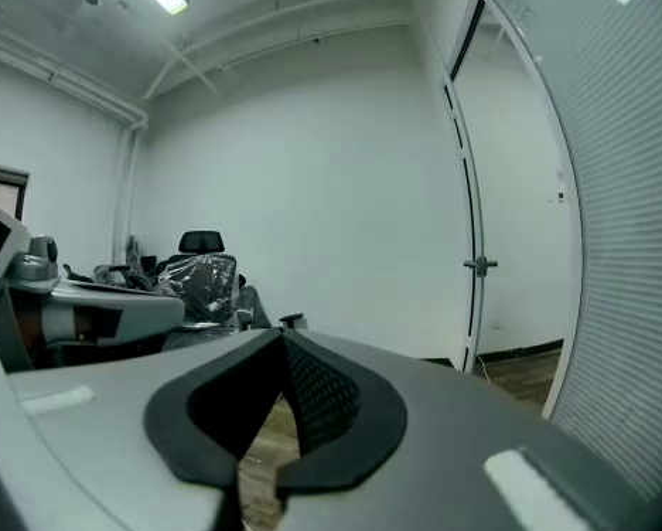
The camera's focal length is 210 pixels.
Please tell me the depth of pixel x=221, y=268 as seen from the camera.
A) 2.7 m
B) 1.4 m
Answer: B
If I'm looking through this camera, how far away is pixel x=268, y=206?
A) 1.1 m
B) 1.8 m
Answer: B
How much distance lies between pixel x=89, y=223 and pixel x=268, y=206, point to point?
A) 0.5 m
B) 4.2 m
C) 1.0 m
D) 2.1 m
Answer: D
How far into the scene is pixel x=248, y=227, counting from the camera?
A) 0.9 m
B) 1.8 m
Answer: B
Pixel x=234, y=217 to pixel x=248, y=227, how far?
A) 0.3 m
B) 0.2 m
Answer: B
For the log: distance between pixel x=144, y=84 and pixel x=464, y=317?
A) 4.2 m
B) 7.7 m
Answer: A
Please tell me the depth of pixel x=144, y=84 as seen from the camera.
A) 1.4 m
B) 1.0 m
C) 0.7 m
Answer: A
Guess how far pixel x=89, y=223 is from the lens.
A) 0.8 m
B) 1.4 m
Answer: B
